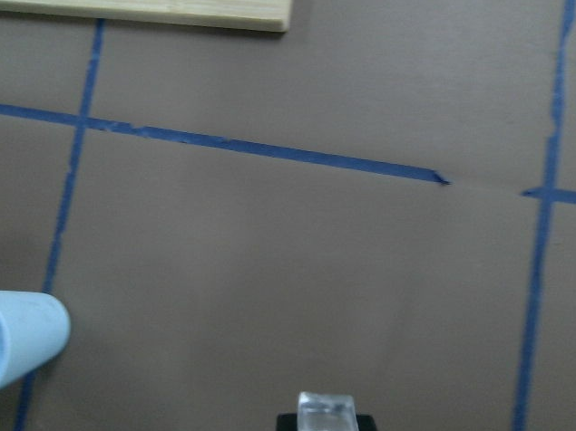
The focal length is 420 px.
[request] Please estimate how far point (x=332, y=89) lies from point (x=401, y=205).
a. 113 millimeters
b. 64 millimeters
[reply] a. 113 millimeters
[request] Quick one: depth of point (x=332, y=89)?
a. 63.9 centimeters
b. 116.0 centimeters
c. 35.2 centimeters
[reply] c. 35.2 centimeters
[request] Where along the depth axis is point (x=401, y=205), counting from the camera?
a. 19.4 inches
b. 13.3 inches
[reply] b. 13.3 inches
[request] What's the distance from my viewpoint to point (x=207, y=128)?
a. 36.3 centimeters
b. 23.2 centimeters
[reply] a. 36.3 centimeters
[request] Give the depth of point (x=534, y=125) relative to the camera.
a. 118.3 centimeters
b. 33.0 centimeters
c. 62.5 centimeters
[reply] b. 33.0 centimeters
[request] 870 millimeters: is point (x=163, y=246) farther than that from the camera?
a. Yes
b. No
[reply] b. No
